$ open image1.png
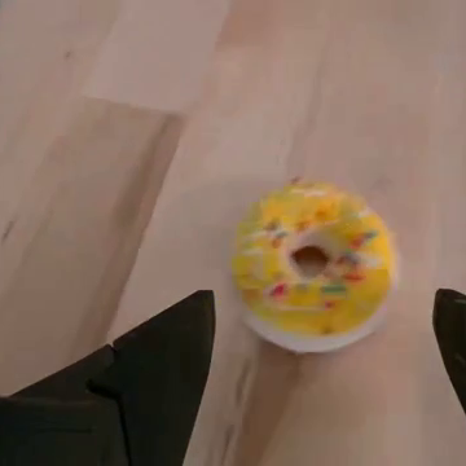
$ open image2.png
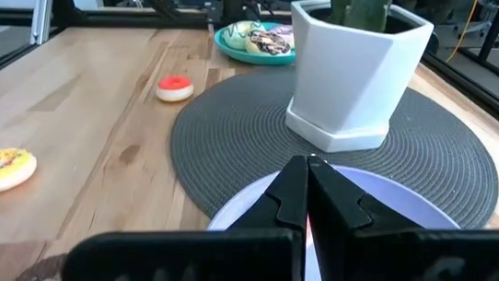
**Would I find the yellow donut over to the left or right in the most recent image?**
Left

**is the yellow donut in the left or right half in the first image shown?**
Right

